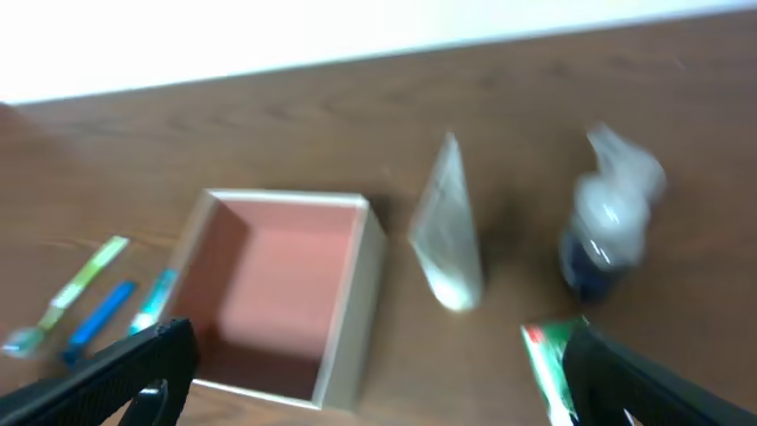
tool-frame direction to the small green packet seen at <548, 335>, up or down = down
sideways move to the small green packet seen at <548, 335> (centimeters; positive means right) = 15.2
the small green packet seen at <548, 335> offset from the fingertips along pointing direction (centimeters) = 19.1
